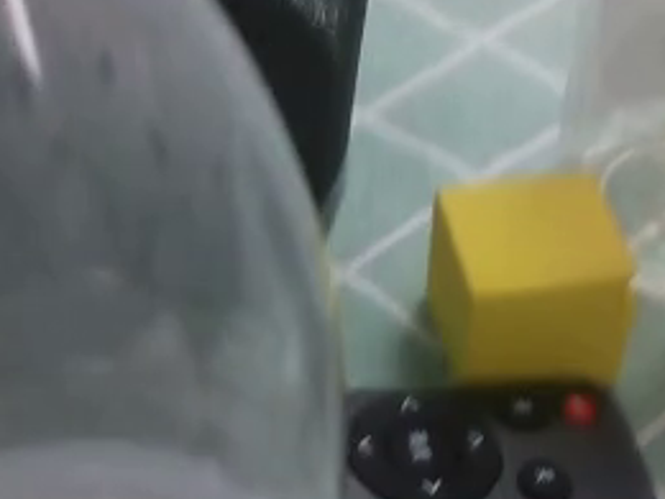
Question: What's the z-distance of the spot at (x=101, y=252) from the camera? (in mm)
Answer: approximately 119mm

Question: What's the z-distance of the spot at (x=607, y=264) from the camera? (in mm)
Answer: approximately 331mm

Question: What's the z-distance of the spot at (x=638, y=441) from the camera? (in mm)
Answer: approximately 339mm

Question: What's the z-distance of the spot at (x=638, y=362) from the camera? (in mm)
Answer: approximately 357mm

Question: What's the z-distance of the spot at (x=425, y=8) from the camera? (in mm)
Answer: approximately 466mm

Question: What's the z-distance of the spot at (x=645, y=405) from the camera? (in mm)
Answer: approximately 347mm

